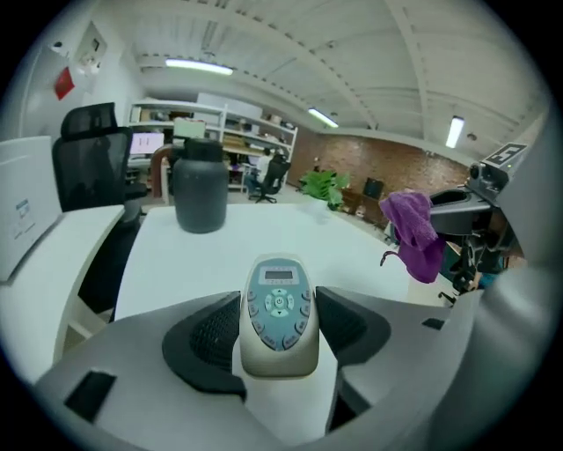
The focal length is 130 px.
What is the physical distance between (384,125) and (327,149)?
2.052 meters

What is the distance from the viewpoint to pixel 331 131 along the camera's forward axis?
395.7 cm

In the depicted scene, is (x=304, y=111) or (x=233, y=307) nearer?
(x=233, y=307)

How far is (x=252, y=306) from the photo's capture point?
0.081 meters

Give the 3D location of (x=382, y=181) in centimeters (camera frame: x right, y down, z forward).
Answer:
(281.9, -112.8, 303.9)

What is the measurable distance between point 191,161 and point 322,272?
0.367 m

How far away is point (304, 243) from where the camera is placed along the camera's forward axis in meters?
0.373

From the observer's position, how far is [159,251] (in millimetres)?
217

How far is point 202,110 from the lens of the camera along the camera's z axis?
79.56 inches

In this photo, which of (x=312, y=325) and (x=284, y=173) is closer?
(x=312, y=325)

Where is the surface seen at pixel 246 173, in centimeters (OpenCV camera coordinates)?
(-73.6, -112.7, 285.6)

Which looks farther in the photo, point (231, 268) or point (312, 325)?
point (231, 268)

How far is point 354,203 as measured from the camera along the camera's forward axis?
3.724 m

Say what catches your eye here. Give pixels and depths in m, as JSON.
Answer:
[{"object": "remote control", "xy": [280, 311], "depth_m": 0.078}]

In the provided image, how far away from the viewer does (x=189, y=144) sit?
22.0 centimetres

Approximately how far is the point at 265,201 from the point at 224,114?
2.059 m

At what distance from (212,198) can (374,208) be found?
14.011 feet

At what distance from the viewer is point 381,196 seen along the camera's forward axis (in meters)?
3.235
